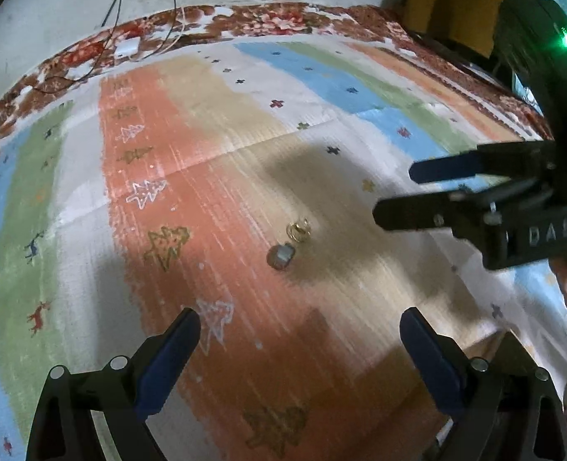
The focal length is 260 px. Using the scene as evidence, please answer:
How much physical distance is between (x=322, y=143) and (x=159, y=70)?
381mm

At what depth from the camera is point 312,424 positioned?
0.120m

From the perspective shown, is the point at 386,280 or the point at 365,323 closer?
the point at 365,323

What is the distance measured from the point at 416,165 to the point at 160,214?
8.31 inches

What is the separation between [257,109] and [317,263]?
0.743 feet

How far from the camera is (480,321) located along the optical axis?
0.154 meters

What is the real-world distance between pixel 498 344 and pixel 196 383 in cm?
17.7

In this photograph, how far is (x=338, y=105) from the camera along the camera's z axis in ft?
1.089

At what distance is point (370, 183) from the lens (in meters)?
0.244

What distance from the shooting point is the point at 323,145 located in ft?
0.884

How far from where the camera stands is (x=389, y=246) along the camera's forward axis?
0.656ft

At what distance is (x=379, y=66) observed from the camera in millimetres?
516

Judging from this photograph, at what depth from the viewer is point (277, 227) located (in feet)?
0.665

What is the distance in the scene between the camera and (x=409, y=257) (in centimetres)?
19.4

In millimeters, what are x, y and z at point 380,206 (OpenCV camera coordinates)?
(49, -13, 124)

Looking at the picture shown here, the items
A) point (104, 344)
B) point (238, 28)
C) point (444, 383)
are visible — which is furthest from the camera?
point (238, 28)

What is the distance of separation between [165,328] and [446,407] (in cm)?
16.0

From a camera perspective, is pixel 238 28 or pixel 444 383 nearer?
pixel 444 383

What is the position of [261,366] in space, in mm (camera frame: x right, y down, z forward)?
(-15, 83, 140)

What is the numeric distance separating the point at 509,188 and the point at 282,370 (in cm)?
15.4

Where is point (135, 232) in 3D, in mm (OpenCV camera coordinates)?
(-123, 1, 186)

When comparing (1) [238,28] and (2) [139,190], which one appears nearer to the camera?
(2) [139,190]

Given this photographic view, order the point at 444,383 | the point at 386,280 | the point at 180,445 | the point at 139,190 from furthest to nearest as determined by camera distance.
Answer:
the point at 139,190 → the point at 386,280 → the point at 180,445 → the point at 444,383
